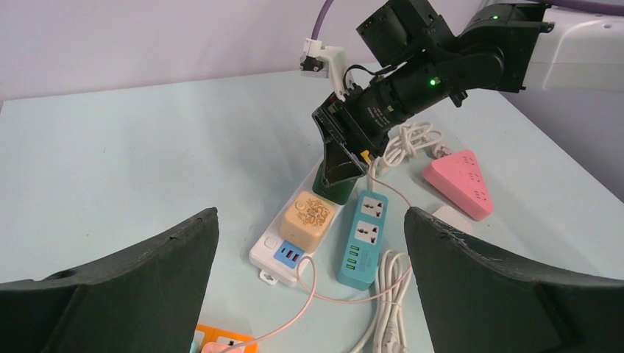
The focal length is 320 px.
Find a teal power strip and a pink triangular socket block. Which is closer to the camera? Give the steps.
Teal power strip: pixel (362, 235), depth ≈ 47.9 cm
Pink triangular socket block: pixel (460, 180), depth ≈ 56.4 cm
Comparison: 47.9 < 56.4
Closer to the camera: teal power strip
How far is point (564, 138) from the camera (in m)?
0.757
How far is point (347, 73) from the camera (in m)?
0.395
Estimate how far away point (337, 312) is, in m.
0.433
